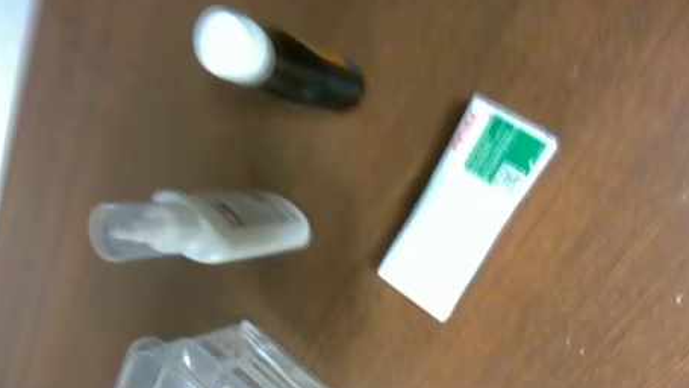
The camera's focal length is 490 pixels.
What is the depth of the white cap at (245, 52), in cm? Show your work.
Actual span ≈ 4.2 cm
Edge pixels: (194, 27), (274, 67)
Span in the image = √((274 − 194)² + (67 − 27)²) = 89 px
Distance from the camera = focal length × actual span ÷ span in the image = 490 × 4.2 ÷ 89 = 23.1 cm
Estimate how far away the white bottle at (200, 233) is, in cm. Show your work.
Actual span ≈ 4.0 cm
Edge pixels: (200, 194), (200, 261)
Span in the image = 261 − 194 = 67 px
Distance from the camera = focal length × actual span ÷ span in the image = 490 × 4.0 ÷ 67 = 29.3 cm
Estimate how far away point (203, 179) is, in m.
0.399
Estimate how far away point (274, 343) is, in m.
0.383
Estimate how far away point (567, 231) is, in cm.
28.3
